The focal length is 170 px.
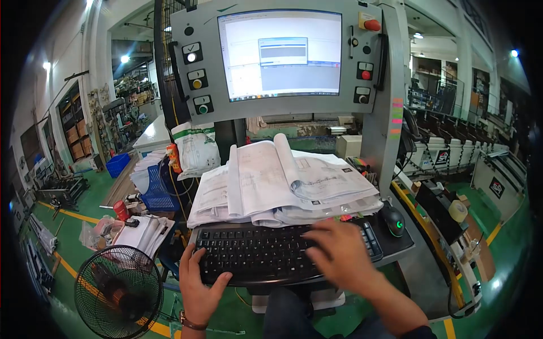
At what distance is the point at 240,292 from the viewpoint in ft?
3.712

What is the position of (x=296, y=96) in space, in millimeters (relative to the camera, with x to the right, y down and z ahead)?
(62, -226, 495)

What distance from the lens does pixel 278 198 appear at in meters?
0.392

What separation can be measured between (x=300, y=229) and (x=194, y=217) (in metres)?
0.294

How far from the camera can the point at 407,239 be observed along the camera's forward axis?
1.098 ft

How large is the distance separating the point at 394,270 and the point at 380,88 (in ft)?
4.706

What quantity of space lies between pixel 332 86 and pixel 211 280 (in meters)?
0.607

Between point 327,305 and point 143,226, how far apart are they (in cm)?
130.5

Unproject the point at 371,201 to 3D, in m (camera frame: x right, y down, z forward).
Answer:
(0.263, 0.084, 0.422)

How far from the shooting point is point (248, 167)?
0.497 meters

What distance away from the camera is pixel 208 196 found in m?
0.486

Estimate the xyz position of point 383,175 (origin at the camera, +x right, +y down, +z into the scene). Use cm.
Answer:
(36.6, 1.4, 51.3)

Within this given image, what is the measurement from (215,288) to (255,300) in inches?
38.74

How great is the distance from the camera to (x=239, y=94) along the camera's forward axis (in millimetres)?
481

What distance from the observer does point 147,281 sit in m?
0.487

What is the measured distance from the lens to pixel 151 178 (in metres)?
0.801

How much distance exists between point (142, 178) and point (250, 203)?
0.763m

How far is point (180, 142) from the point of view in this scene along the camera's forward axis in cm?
68.0

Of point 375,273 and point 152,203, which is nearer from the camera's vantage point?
point 375,273
